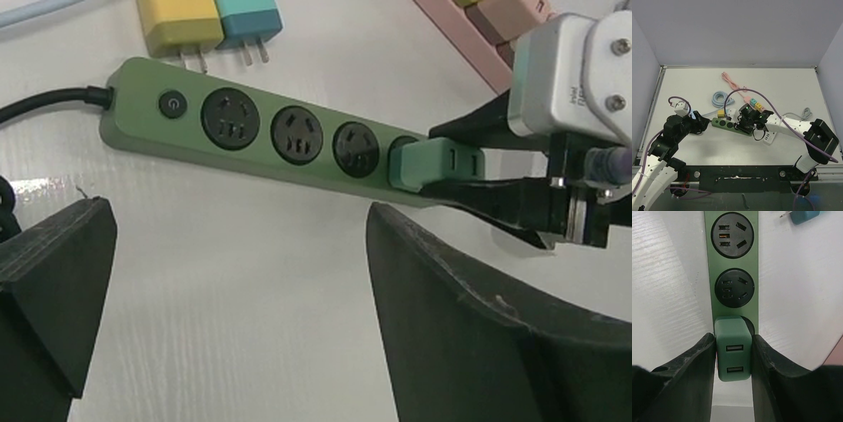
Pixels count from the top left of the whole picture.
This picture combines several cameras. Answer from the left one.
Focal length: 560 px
**Question:** Estimate the plug located at <416, 166>'s real width, not how big it looks in the image. Give it in mm.
**Answer:** About 25 mm, judging by the image.

**Question:** In the real world, how long is the plug located at <416, 166> in mm?
**Answer:** Around 58 mm, longest side.

**Question:** Please determine how far apart the teal charger located at <244, 2> and the yellow charger located at <178, 11> are. Give it in mm.
**Answer:** 47 mm

